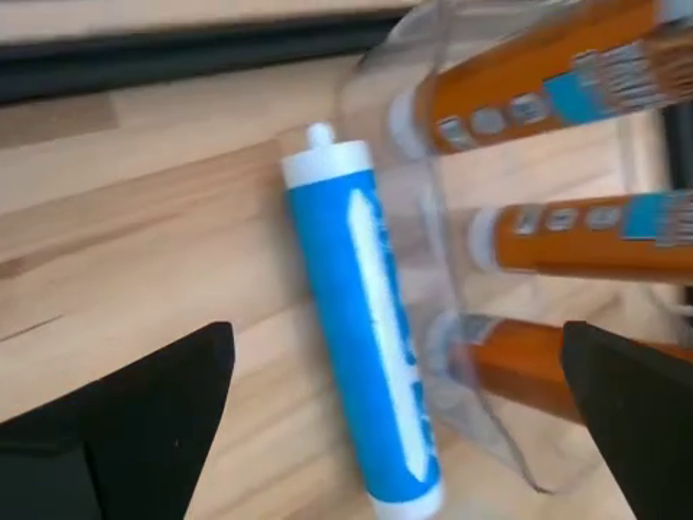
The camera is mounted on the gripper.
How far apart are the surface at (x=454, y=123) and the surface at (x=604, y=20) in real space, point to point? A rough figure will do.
~9 cm.

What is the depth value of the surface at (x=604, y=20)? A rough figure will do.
~17 cm.

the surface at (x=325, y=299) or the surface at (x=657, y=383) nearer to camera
The surface at (x=657, y=383).

